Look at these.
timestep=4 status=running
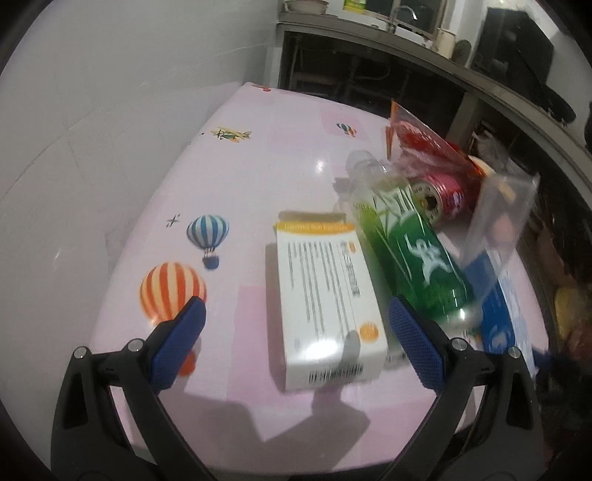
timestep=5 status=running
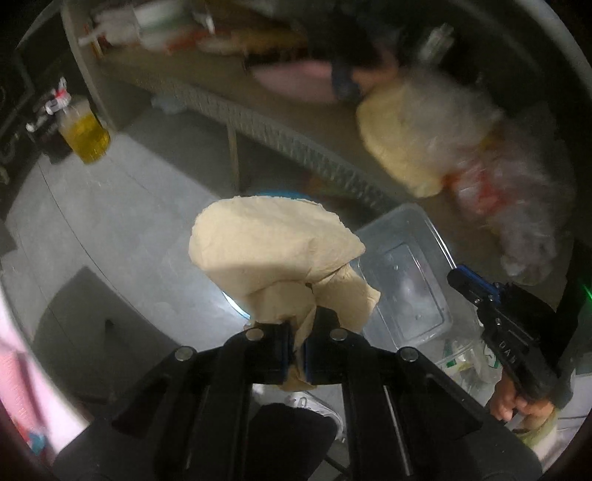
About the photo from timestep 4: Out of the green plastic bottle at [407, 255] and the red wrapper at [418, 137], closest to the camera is the green plastic bottle.
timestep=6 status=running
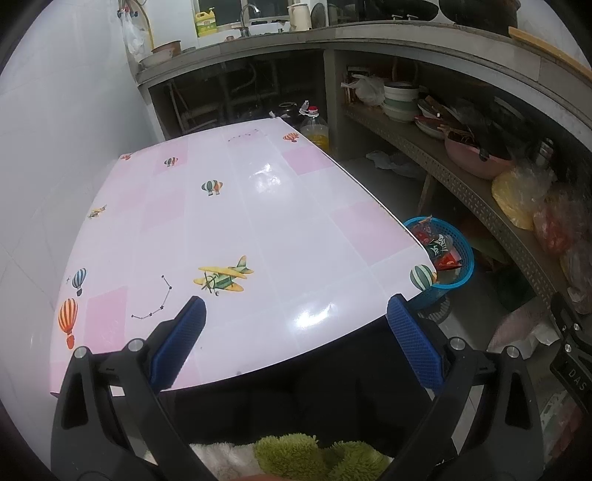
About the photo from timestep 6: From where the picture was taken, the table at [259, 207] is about 12.6 inches away.
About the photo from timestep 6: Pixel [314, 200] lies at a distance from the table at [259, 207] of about 3.1 inches.
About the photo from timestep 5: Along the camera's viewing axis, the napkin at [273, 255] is 3.9 inches out.
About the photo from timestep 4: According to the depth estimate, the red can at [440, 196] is 8.5 inches from the camera.
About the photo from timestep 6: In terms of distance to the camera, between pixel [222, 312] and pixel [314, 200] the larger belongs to pixel [314, 200].
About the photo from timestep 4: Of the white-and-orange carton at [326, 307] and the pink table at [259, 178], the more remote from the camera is the pink table.
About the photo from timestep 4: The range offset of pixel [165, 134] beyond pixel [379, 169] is 1.4 inches.
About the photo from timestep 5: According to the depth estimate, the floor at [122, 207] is 22.6 inches from the camera.
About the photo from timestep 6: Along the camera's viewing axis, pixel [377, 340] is 8.1 inches out.
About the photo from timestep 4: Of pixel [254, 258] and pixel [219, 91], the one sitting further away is pixel [219, 91].
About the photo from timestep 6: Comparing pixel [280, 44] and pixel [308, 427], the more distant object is pixel [280, 44].
